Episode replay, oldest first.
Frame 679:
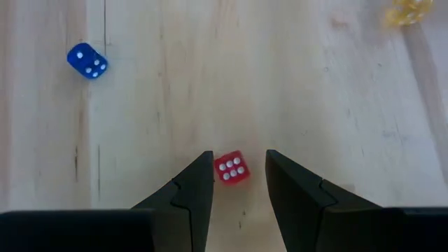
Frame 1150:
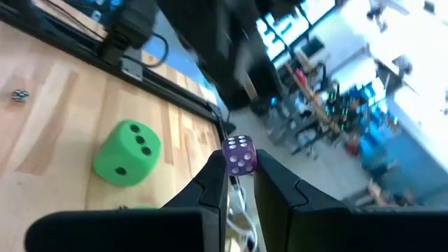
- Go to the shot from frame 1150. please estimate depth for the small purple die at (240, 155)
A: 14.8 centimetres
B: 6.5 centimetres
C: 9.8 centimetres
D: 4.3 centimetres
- C: 9.8 centimetres
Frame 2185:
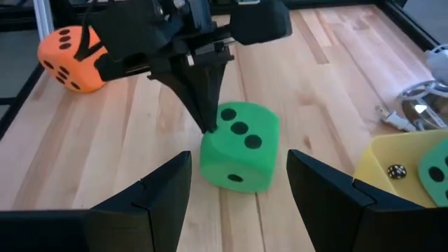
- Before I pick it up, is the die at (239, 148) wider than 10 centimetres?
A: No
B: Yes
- A: No
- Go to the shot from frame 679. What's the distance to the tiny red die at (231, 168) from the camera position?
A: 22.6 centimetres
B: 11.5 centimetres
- B: 11.5 centimetres
